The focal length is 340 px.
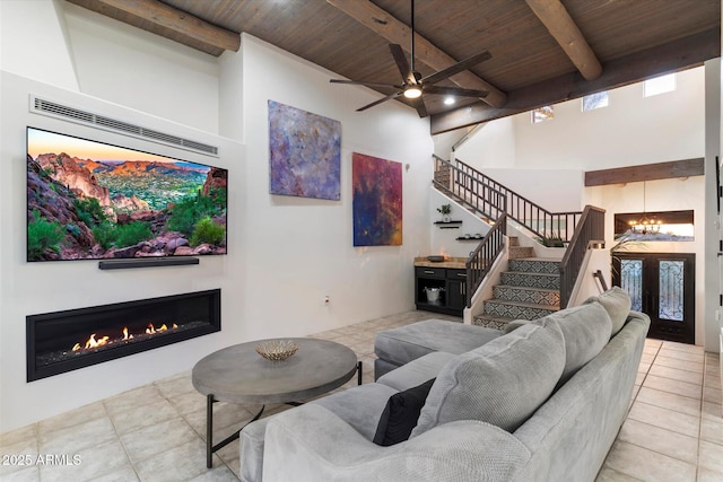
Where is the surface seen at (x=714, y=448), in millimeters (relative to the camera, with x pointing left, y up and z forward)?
(-2285, -1345, 2232)

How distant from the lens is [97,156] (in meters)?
2.85

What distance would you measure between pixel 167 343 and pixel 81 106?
2.21 m

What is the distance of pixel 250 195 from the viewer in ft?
13.6

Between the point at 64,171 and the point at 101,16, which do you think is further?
the point at 101,16

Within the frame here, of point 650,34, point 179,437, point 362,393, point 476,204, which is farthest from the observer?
point 476,204

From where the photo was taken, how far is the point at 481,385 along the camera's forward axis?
42.0 inches

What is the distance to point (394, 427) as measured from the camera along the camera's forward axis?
1.21m

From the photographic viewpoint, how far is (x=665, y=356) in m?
3.99

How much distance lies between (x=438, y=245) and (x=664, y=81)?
572 cm

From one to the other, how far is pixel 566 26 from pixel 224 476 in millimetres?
5004

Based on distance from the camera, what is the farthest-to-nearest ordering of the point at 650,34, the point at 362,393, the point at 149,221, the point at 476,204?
the point at 476,204, the point at 650,34, the point at 149,221, the point at 362,393

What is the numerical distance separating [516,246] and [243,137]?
4.79 meters

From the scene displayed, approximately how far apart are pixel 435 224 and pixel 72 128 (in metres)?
5.53

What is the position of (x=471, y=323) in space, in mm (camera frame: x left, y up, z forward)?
(-1512, -1132, 4734)

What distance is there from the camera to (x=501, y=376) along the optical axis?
1.09 m

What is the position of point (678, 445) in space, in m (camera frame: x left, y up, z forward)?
(-2.09, -1.35, 2.27)

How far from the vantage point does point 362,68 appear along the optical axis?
5.00m

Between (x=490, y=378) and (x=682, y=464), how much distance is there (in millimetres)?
2048

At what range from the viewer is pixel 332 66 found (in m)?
4.94

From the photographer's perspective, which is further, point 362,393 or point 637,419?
point 637,419

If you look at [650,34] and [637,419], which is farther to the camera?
[650,34]

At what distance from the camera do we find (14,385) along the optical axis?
2.44m
